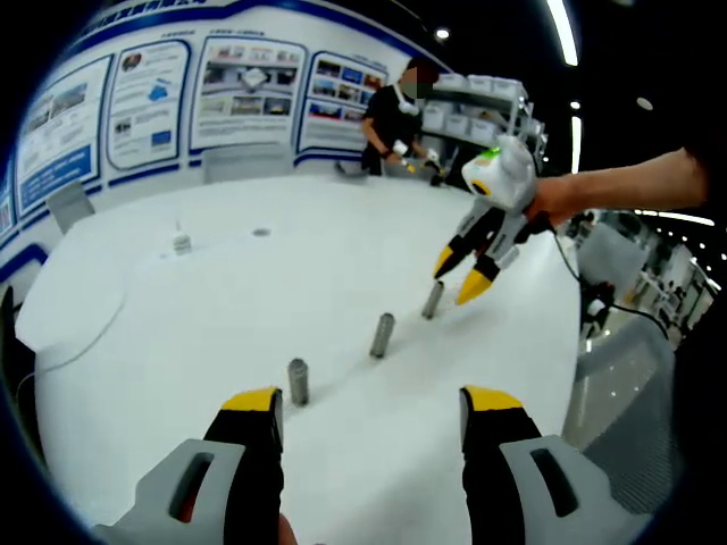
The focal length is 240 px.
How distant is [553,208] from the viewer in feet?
0.74

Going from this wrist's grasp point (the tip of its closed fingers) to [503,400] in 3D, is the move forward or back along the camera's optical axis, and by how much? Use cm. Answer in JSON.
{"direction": "back", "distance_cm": 3.4}

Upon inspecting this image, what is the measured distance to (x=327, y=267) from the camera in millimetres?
390

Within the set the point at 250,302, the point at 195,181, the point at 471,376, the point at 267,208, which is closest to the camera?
the point at 471,376

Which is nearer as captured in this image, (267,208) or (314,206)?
(267,208)

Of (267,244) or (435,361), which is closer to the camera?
(435,361)

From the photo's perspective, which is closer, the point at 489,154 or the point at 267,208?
the point at 489,154

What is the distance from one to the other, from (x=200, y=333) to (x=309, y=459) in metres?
0.18

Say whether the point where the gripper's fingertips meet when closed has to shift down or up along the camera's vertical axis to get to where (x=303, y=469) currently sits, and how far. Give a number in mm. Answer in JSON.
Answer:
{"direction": "down", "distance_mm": 89}

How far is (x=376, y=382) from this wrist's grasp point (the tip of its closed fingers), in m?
0.12

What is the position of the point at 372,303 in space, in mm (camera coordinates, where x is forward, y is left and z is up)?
(330, -7, -36)

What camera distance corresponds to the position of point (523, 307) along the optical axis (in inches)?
15.46

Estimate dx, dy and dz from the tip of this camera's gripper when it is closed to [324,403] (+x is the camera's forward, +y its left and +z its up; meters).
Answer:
(0.079, 0.042, -0.055)

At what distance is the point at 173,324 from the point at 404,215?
0.66 m

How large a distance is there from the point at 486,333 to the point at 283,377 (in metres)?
0.28

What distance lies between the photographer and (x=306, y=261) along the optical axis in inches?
15.41

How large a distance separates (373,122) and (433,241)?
1036mm

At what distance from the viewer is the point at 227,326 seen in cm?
24.3

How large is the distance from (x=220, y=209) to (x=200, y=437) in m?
0.57

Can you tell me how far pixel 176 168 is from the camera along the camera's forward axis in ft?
4.33

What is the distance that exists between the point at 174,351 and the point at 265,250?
0.812ft

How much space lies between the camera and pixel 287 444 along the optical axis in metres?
0.15

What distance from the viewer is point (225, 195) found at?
2.133 ft

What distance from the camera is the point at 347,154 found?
7.864ft

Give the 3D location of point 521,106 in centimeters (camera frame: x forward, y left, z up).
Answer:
(159.9, -157.3, 174.5)

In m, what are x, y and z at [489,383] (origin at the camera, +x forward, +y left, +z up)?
(0.237, -0.142, -0.123)

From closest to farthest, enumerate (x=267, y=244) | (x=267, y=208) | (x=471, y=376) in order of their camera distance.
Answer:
(x=471, y=376), (x=267, y=244), (x=267, y=208)
